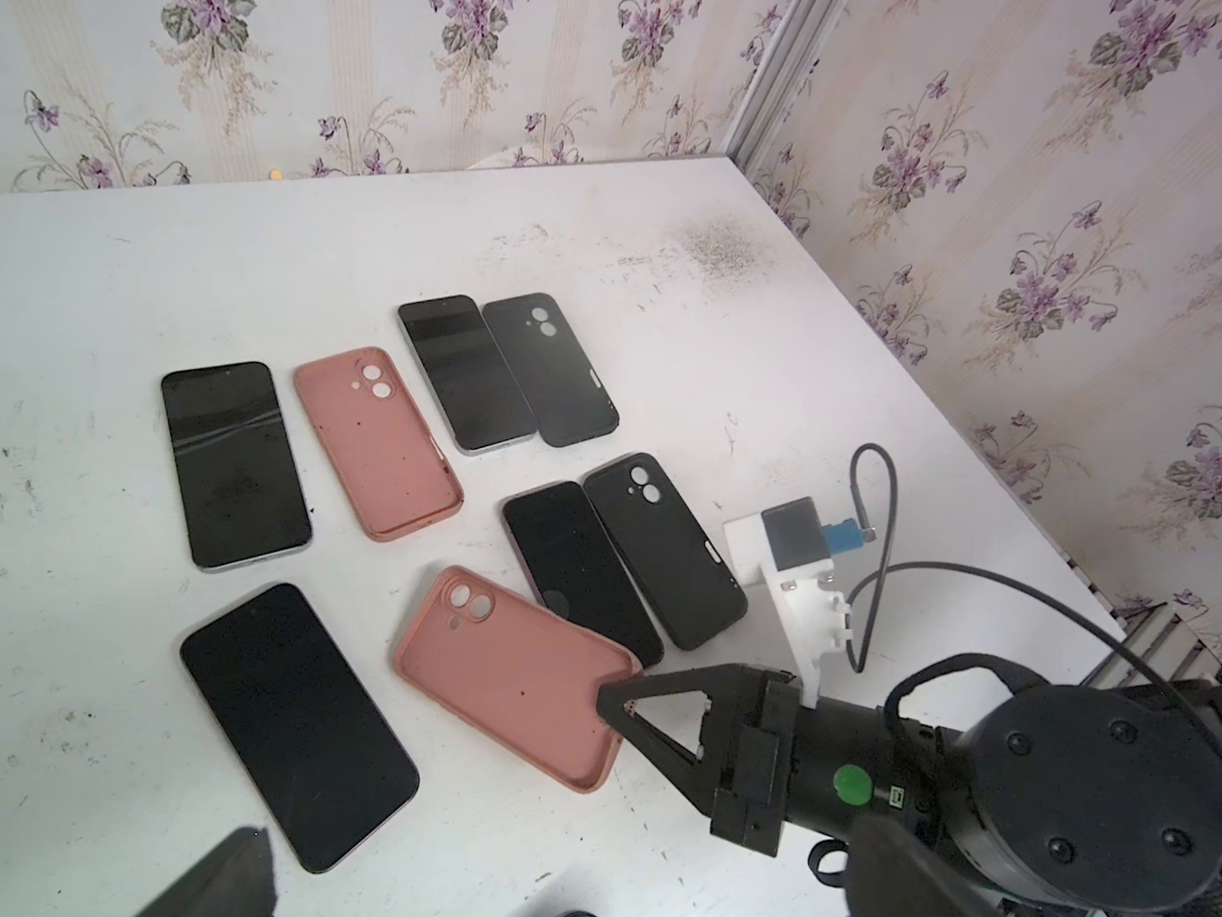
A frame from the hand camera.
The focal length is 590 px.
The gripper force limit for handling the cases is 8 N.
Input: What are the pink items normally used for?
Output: Protecting a phone
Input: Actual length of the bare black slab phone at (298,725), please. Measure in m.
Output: Roughly 0.146 meters
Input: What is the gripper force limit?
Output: The gripper force limit is 8 N.
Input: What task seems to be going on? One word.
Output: Casing
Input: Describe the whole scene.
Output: Four dark-screened phones and four empty phone cases, two pink and two black, lie on a scuffed white table. A black robot arm reaches in from the right, with its gripper at the edge of one pink case. Floral wallpaper with purple flowers covers the walls behind.
